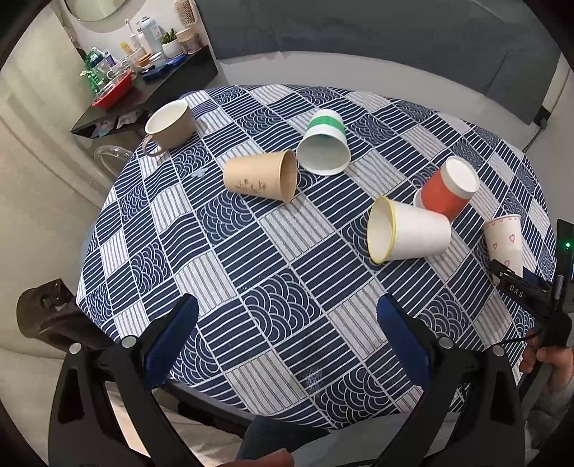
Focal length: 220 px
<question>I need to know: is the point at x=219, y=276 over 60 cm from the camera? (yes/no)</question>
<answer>no</answer>
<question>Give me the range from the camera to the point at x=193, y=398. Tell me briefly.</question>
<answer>Depth: 20.6 cm.</answer>
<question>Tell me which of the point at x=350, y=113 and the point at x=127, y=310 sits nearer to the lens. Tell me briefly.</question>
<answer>Going with the point at x=127, y=310.</answer>
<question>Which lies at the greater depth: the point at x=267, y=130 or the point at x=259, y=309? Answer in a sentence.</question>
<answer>The more distant is the point at x=267, y=130.</answer>
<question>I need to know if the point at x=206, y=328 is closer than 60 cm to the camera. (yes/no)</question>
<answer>yes</answer>
